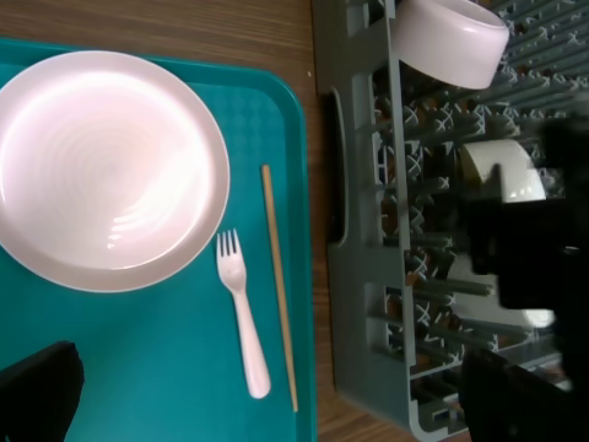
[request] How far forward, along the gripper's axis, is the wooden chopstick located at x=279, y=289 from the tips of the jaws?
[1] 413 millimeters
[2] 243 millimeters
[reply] [2]
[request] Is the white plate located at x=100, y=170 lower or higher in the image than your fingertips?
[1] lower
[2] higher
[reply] [2]
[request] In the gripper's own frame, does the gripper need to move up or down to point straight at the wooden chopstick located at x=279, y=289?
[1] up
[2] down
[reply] [2]
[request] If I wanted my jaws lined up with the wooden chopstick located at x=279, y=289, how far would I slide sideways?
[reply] 7 millimeters right
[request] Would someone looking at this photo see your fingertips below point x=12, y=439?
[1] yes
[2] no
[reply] [2]
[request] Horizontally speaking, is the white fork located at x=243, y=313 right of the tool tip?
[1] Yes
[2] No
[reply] [2]
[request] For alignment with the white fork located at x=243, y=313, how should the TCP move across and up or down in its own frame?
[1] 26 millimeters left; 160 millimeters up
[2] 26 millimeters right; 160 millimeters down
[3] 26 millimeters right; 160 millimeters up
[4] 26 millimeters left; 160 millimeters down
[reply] [4]
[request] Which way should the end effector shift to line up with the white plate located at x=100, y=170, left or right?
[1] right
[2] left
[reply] [2]
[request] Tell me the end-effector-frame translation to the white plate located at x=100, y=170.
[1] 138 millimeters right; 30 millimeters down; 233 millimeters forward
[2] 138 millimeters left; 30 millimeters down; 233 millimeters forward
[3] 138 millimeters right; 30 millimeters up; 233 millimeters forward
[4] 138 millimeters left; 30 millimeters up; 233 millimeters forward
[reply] [2]
